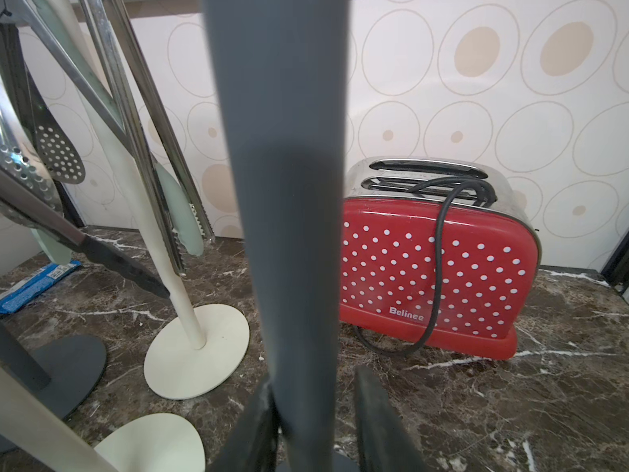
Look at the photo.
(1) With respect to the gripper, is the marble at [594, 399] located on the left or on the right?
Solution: Right
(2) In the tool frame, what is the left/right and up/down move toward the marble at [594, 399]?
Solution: 0.319 m right, then 0.214 m down
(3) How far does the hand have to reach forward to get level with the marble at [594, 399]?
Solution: 0.136 m
